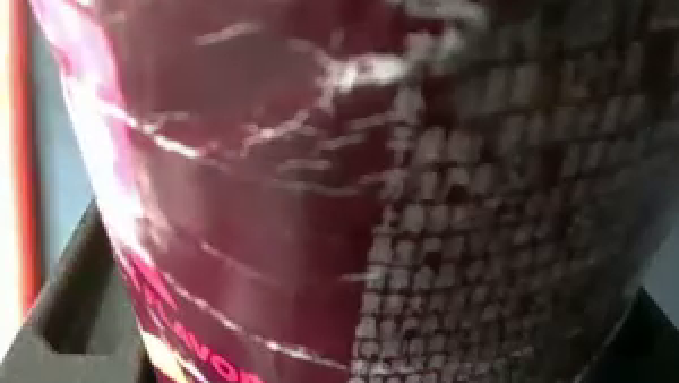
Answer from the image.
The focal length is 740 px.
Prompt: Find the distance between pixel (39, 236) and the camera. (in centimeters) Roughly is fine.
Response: approx. 26 centimeters

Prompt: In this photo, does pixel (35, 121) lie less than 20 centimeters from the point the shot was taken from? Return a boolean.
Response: false

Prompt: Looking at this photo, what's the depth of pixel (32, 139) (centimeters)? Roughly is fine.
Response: approx. 29 centimeters

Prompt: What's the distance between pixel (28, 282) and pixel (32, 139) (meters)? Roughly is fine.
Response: approx. 0.07 meters

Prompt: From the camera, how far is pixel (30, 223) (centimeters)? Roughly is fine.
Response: approx. 27 centimeters

